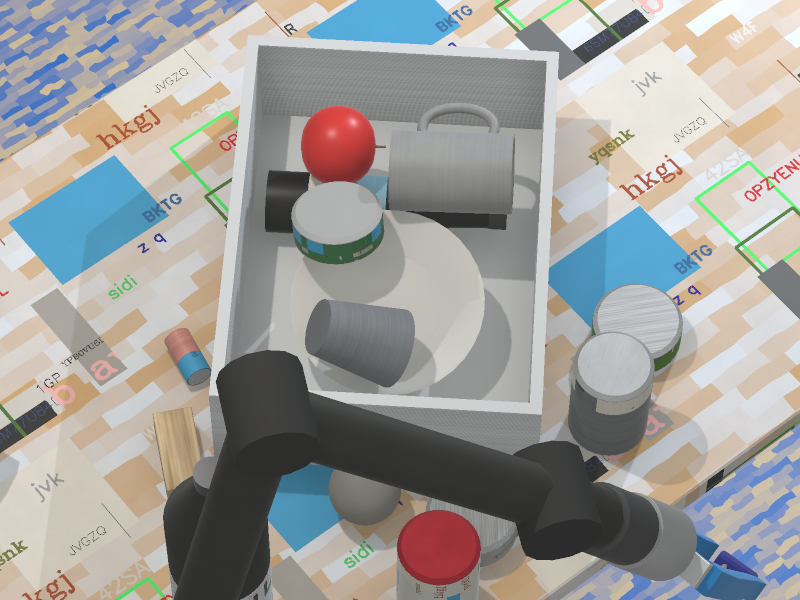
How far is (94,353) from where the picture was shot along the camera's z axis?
10.176ft

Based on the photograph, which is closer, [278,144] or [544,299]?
[544,299]

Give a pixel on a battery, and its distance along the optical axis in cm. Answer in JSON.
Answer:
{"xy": [188, 356], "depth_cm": 307.1}

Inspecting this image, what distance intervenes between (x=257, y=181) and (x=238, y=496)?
0.821m

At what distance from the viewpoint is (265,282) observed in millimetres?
3140

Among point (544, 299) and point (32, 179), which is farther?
point (32, 179)

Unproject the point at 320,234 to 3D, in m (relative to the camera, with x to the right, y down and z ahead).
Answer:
(-0.073, -0.060, 3.016)

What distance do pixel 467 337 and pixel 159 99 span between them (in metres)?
0.436

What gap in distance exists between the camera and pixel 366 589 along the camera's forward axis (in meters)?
2.974

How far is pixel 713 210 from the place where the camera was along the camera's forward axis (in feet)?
10.461

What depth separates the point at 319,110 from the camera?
10.596ft

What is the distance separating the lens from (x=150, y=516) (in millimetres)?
3012

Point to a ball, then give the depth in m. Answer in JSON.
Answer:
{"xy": [362, 498], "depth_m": 2.957}

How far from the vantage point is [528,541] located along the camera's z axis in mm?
2491

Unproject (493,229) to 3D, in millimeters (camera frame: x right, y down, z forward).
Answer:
(91, -68, 3173)

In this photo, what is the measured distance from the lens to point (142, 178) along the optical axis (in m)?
3.205

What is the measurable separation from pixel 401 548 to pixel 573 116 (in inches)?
22.58

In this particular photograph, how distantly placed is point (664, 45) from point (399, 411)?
1.854 ft

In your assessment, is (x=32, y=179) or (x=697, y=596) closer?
(x=32, y=179)
